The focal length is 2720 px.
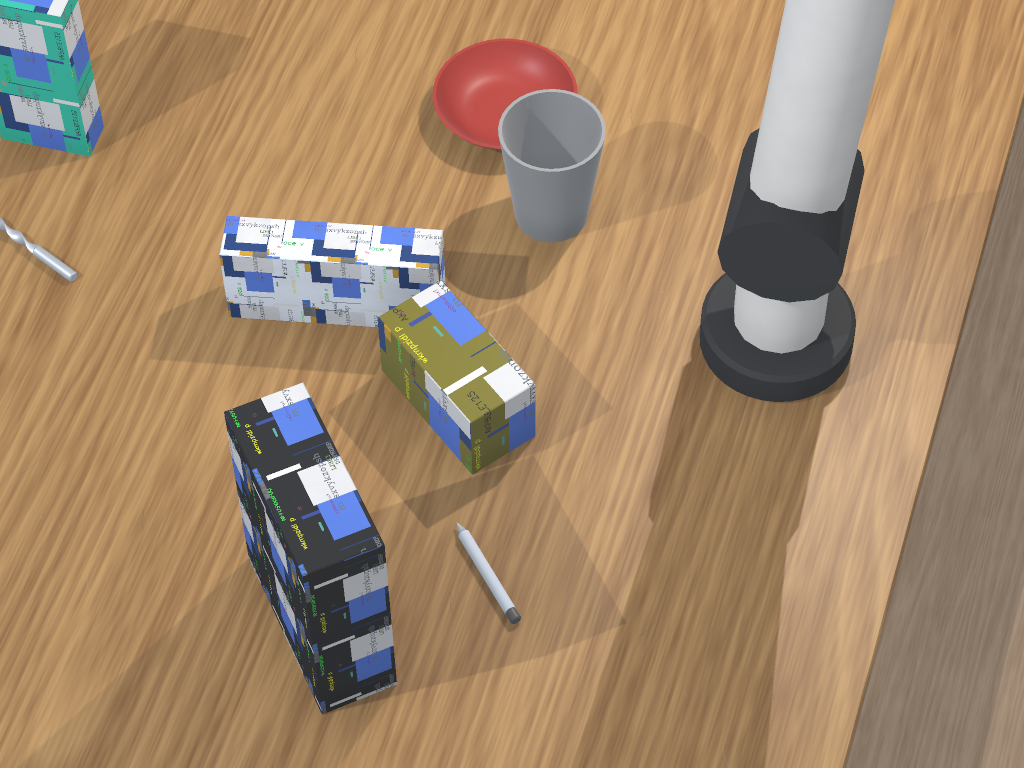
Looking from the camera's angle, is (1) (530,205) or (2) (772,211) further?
(1) (530,205)

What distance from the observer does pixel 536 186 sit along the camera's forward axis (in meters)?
2.212

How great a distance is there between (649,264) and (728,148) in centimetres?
14.4

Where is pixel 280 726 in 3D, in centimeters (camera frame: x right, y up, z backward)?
(-17.2, -25.5, -202.9)

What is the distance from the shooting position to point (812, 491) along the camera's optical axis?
214.3 cm

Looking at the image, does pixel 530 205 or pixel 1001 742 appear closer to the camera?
pixel 530 205

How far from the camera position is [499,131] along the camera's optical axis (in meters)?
2.213

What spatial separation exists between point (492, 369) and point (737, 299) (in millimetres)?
207

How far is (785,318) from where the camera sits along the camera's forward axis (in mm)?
2137

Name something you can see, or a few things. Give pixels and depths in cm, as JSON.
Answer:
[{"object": "cup", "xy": [551, 144], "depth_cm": 228.0}, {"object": "pen", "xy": [488, 575], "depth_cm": 209.1}]

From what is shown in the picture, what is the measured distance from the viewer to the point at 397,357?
85.08 inches

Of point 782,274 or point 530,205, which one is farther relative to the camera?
point 530,205

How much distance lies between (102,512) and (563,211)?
450 millimetres

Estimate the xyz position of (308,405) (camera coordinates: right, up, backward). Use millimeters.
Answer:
(-145, -15, -1947)

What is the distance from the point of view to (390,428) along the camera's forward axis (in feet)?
7.153

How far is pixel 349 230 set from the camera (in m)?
2.187

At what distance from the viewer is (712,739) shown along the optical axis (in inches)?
79.50

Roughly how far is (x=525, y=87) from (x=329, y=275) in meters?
0.304
